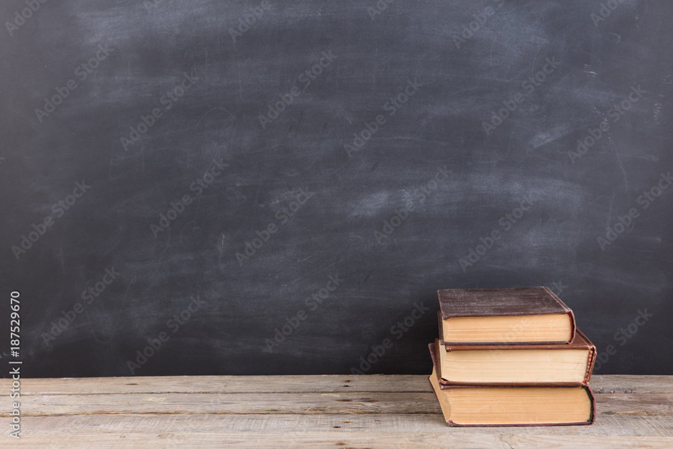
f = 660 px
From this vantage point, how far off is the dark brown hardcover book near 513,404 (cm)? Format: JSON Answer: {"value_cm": 68.2}
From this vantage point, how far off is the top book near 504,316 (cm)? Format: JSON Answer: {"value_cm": 67.3}
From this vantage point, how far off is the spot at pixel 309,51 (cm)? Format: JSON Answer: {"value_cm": 79.2}
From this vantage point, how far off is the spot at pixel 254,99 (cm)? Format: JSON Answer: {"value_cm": 79.8}
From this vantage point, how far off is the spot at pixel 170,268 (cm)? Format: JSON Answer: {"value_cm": 81.9}
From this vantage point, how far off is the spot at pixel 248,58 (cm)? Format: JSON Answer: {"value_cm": 79.6}
